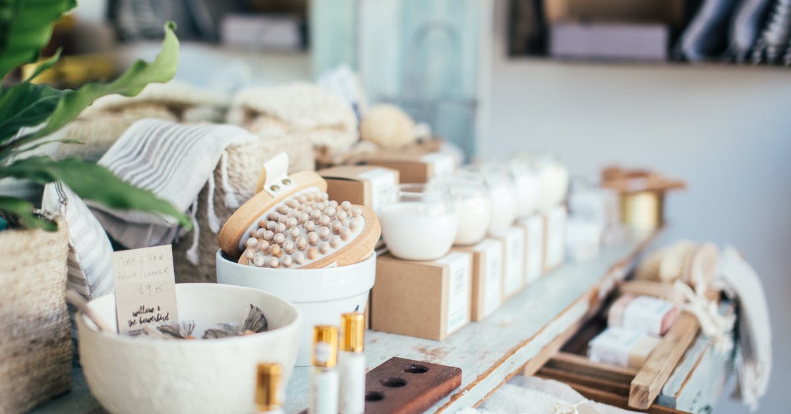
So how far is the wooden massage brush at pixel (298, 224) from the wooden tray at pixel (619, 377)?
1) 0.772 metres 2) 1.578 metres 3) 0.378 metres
3) 0.378 metres
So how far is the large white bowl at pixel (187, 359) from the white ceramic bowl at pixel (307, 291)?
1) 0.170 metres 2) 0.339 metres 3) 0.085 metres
1) 0.170 metres
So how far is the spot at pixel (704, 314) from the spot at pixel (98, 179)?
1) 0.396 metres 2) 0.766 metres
2) 0.766 metres
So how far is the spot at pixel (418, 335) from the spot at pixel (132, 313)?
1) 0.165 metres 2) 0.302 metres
2) 0.302 metres
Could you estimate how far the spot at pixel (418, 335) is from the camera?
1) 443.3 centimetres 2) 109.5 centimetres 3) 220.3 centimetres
2) 109.5 centimetres
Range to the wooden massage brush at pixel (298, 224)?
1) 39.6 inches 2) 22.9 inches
1) 39.6 inches
